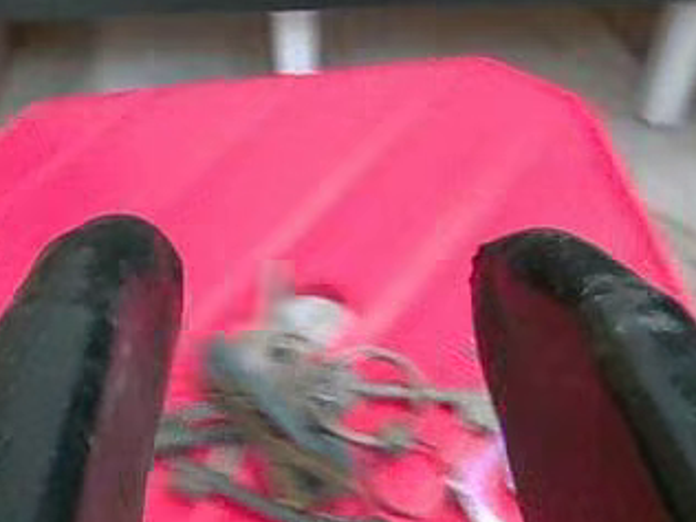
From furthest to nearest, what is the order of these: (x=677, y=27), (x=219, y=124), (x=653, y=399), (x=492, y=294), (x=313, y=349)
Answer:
(x=677, y=27) → (x=219, y=124) → (x=313, y=349) → (x=492, y=294) → (x=653, y=399)

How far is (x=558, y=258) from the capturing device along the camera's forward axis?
8.5 centimetres

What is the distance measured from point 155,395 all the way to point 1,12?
79.1 centimetres

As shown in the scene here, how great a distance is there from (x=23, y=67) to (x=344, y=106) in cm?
81.9

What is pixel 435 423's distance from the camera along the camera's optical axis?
0.272 metres

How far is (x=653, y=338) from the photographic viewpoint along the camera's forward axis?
0.230 feet

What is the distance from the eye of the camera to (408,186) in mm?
344

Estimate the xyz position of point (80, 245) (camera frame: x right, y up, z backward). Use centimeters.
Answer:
(-2.5, 0.1, -8.3)

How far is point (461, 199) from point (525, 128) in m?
0.049

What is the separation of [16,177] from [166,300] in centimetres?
28.6

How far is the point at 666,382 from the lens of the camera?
2.62 inches

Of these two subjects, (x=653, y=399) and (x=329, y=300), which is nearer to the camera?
(x=653, y=399)

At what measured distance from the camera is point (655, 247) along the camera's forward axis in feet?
1.064

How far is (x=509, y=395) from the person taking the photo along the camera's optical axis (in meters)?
0.093

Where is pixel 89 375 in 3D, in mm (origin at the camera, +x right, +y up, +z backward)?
(-19, -8, -64)

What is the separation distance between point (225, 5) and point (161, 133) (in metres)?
0.468

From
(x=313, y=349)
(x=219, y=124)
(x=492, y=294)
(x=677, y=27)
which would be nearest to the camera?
(x=492, y=294)

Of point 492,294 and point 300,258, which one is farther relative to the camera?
point 300,258

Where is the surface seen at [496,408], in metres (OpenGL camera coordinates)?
(0.016, -0.016, -0.098)

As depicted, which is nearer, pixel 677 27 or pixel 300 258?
pixel 300 258

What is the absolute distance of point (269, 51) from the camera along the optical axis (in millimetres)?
1083

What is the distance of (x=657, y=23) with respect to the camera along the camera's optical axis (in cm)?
112.4

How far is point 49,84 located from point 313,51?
13.64 inches
